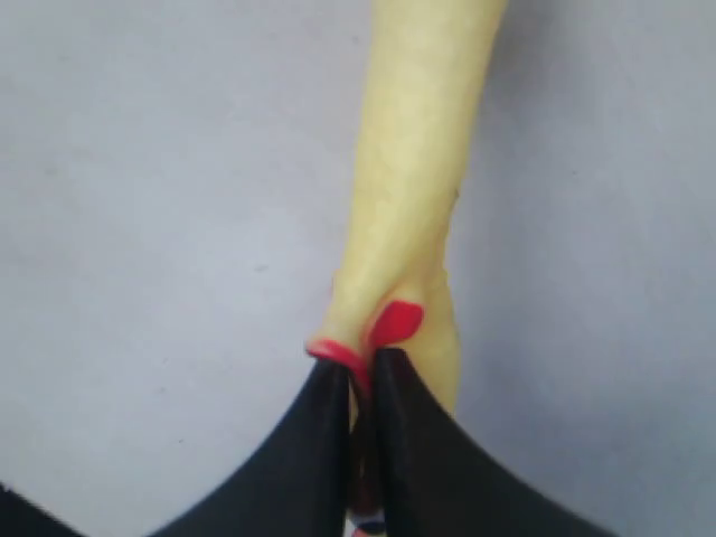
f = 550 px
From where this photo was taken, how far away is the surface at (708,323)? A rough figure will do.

Depth: 23 centimetres.

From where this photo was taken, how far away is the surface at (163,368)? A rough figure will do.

Depth: 22 centimetres.

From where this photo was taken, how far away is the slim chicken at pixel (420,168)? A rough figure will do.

Depth: 10 centimetres.

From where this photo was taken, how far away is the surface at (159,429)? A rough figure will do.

Depth: 23 centimetres.

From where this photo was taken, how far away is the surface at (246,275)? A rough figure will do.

Depth: 20 centimetres.

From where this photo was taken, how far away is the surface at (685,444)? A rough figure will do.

Depth: 25 centimetres.

